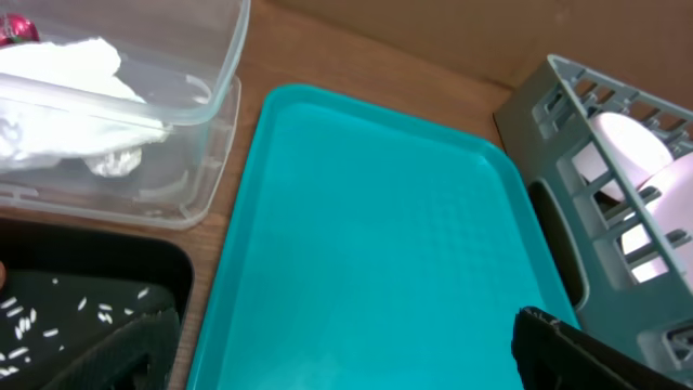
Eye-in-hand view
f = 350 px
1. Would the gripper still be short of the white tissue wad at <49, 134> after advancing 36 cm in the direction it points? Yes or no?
No
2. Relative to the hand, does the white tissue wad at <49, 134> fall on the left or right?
Left
